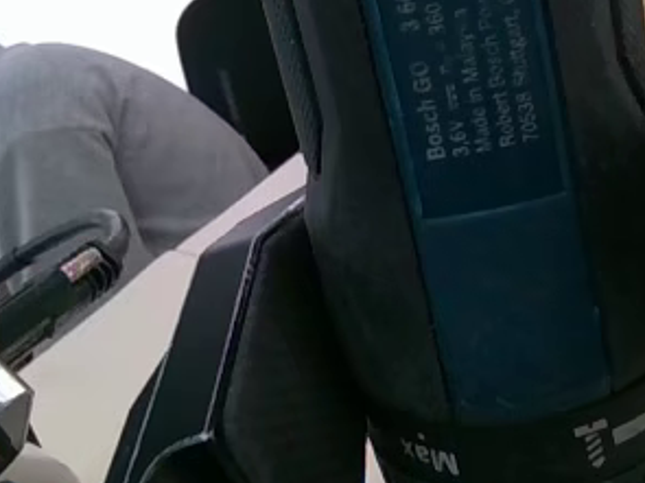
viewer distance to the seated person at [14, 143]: 95.3 centimetres.
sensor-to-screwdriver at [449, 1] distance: 6.4 centimetres.
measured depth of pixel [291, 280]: 8.3 centimetres.
